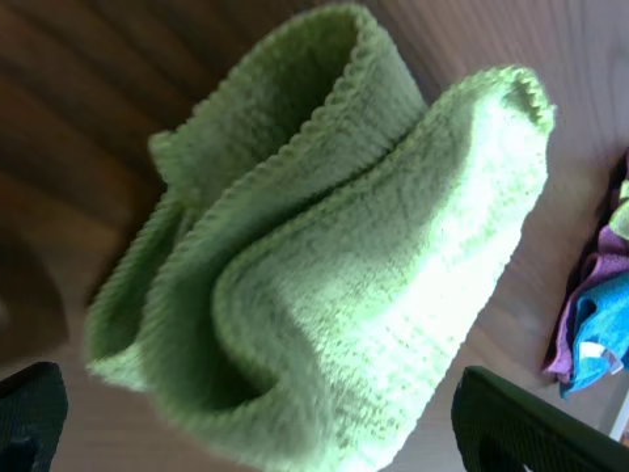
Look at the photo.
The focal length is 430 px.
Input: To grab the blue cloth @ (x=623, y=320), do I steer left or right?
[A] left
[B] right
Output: [B] right
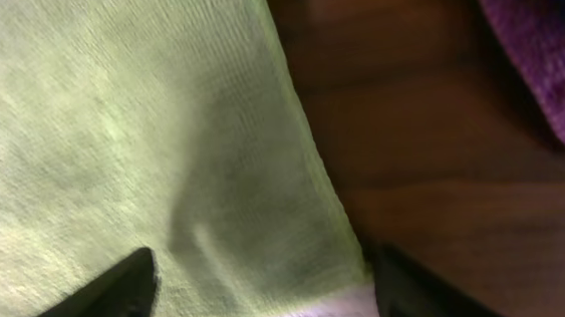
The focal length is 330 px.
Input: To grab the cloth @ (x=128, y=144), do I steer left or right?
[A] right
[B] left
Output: [B] left
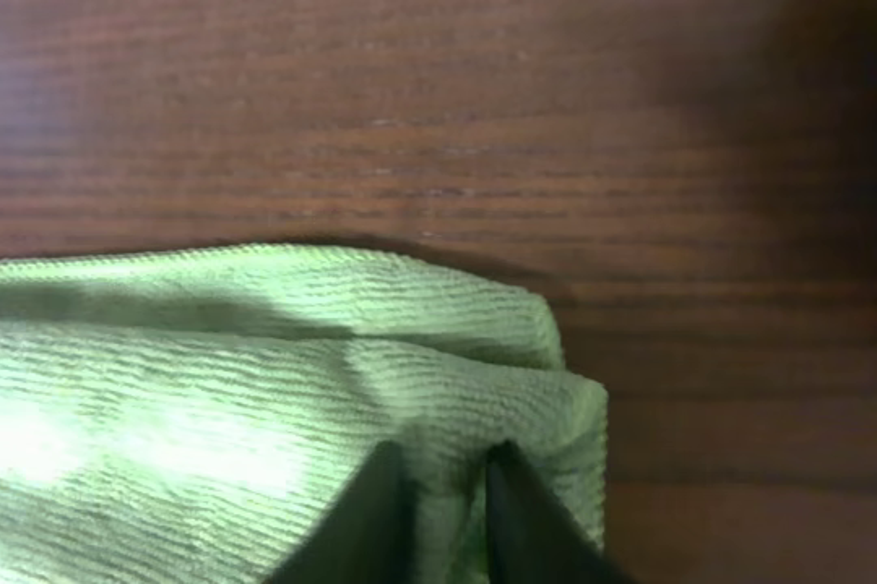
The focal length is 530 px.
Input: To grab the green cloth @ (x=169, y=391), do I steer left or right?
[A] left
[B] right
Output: [A] left
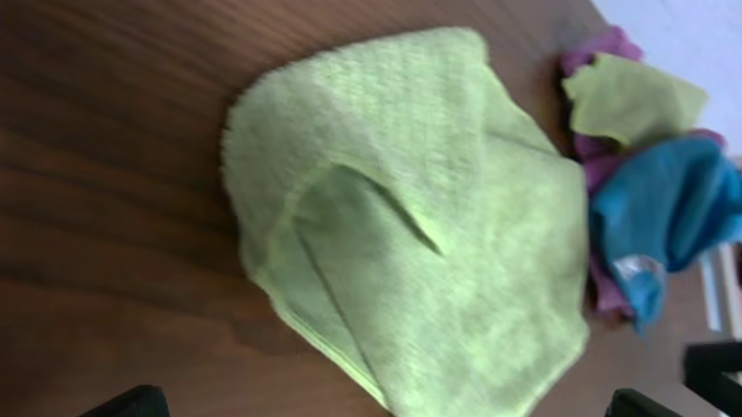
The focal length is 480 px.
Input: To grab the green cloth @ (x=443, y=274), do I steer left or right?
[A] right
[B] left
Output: [A] right
